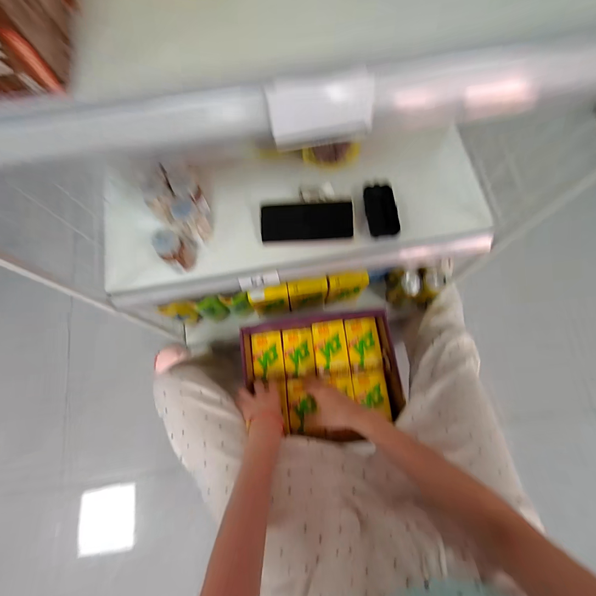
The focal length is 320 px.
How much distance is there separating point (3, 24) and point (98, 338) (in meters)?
1.05

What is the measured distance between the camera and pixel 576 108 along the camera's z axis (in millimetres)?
400

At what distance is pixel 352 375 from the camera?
633 mm

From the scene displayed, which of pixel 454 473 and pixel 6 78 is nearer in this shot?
pixel 6 78

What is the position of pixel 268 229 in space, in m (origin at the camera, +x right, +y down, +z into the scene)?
(-0.053, -0.124, 0.567)

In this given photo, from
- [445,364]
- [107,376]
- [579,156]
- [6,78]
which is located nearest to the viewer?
[6,78]

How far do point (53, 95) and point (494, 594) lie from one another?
0.58 metres

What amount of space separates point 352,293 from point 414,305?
247mm

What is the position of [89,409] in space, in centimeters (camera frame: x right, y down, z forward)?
(-68.0, 36.4, 102.9)

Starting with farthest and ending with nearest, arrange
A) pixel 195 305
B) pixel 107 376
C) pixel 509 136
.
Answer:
pixel 107 376 → pixel 195 305 → pixel 509 136

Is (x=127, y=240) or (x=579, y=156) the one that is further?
(x=127, y=240)

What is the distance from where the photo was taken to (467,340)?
0.68 metres

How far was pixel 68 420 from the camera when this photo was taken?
99.4cm

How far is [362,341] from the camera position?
2.133 ft

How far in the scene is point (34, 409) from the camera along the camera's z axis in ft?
3.34

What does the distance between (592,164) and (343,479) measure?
1.740ft

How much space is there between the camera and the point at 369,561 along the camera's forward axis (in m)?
0.38

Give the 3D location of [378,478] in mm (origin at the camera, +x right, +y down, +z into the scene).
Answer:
(117, 263, 458)

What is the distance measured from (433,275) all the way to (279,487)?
24.01 inches

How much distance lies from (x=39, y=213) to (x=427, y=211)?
0.70m

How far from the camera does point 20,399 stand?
3.315 feet

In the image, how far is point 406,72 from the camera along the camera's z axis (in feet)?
2.10

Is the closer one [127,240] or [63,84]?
[63,84]
